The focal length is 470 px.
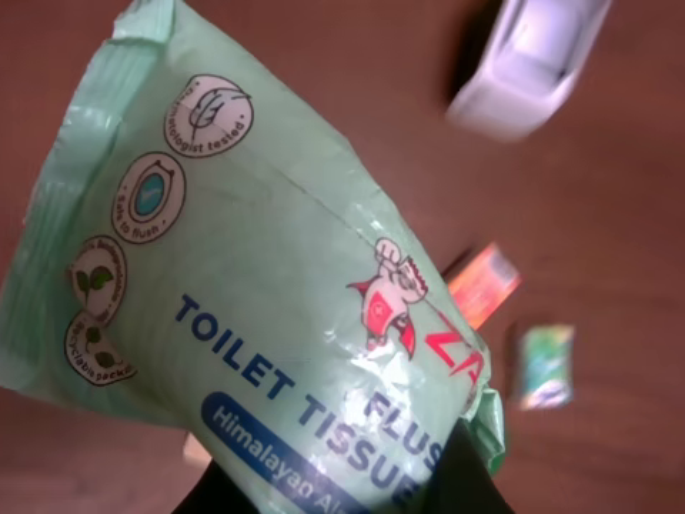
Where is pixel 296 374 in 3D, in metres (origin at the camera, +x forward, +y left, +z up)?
(0.066, 0.007, -0.017)

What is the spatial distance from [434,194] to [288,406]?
40.4cm

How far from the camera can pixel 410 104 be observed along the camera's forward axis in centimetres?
44.6

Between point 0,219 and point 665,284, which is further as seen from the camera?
point 665,284

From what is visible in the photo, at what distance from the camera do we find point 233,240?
70 mm

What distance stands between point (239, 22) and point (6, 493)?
0.418 metres

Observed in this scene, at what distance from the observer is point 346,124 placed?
426 millimetres

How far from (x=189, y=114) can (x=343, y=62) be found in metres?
0.383

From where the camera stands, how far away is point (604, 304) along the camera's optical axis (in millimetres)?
506

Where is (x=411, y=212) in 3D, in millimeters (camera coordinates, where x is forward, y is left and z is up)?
(441, -65, 42)

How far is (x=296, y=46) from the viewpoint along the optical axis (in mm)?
414

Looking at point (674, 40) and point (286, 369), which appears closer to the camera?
point (286, 369)

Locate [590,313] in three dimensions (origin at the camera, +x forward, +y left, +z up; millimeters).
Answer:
(500, -262, -60)

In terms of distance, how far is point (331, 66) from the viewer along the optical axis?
424mm

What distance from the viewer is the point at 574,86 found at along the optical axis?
0.507 m

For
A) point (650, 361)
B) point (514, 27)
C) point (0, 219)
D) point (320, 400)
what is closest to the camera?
point (320, 400)

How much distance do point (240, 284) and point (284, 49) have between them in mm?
393

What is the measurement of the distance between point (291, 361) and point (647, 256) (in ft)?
1.896

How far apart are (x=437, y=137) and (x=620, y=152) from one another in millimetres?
226

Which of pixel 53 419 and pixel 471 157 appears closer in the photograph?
pixel 53 419

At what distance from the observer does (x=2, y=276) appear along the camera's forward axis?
0.335 meters

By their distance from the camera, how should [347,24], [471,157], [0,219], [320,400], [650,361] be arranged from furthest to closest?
[650,361]
[471,157]
[347,24]
[0,219]
[320,400]

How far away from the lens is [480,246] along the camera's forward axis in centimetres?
46.2
